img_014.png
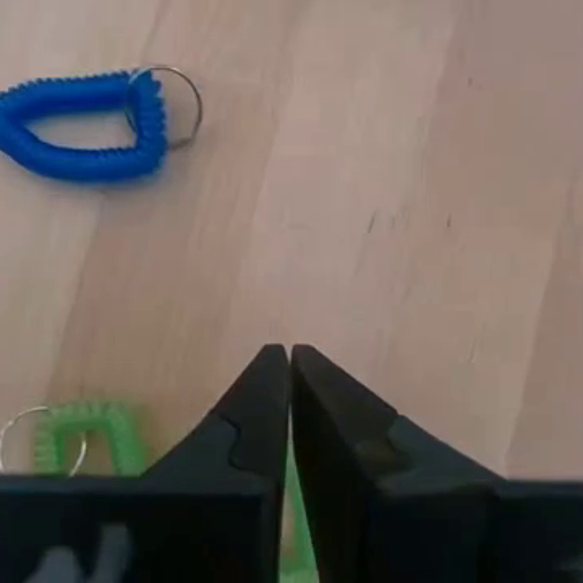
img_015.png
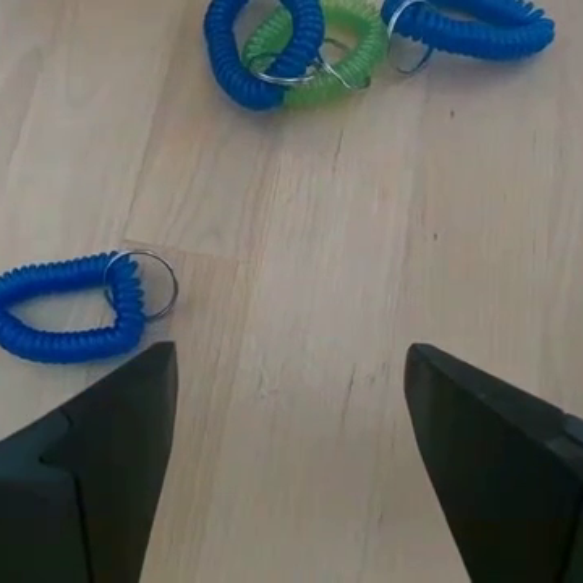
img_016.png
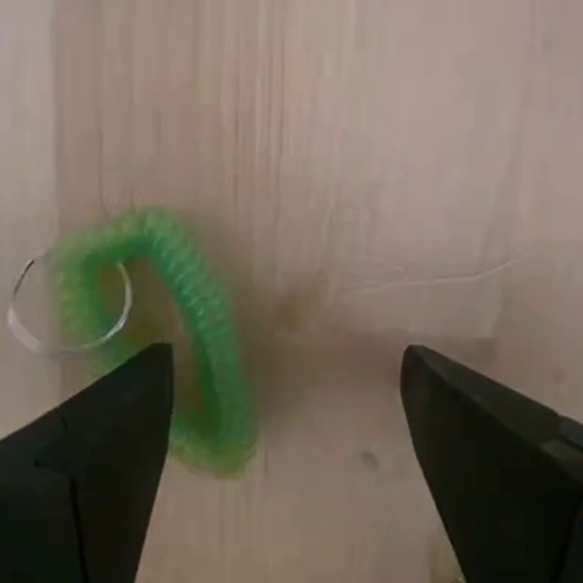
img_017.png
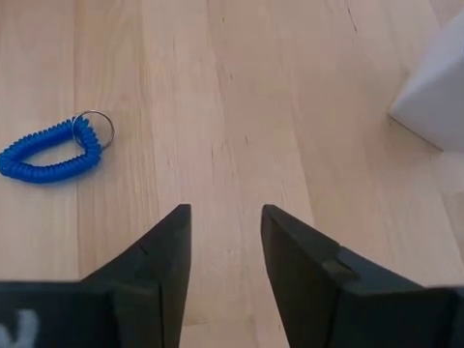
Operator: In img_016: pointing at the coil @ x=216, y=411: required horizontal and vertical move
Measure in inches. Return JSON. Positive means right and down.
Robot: {"right_in": -0.6, "down_in": 0.3}
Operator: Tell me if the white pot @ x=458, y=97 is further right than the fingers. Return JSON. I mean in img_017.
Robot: {"value": true}
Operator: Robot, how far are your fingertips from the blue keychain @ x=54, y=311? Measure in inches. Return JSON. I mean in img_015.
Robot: {"value_in": 3.7}
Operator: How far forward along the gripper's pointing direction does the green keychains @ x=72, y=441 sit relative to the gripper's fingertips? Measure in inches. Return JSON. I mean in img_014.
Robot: {"value_in": 1.4}
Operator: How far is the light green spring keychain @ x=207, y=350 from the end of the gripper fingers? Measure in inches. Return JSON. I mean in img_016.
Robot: {"value_in": 0.7}
